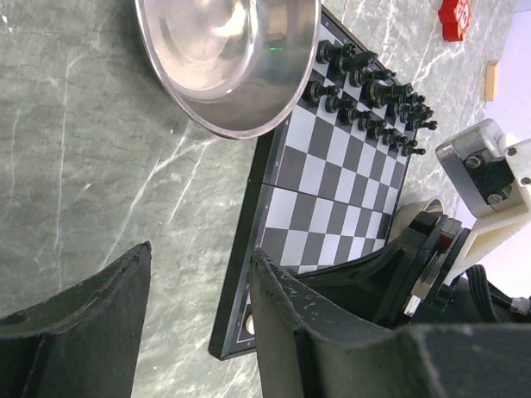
Forward gap along the gripper's axis between gripper tips and the small round shiny steel bowl at column 229, row 47?
Approximately 15.5 cm.
Camera-to-board at column 328, row 174 range?
Around 33.7 cm.
Is the gripper's aim off the small round shiny steel bowl at column 229, row 47 by no more than 3.1 cm?
yes
